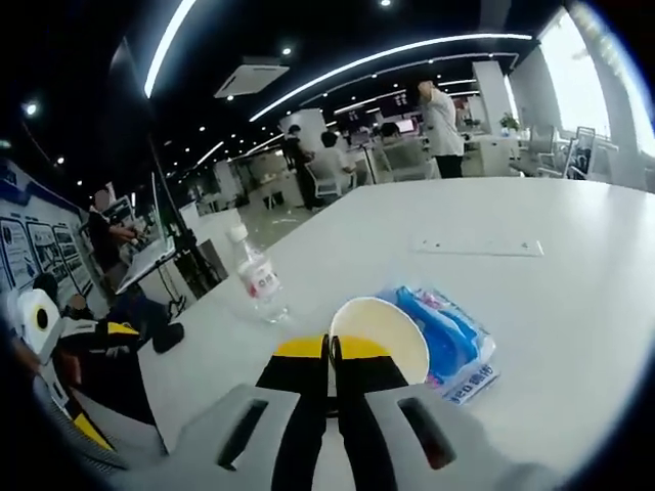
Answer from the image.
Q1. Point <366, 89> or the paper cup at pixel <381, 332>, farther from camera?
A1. Point <366, 89>.

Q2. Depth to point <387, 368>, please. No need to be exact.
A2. 7 cm.

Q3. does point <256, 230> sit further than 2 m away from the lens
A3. Yep.

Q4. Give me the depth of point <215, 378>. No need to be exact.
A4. 25 cm.

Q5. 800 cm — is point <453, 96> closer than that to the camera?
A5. Yep.

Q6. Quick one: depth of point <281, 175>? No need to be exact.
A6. 498 cm.

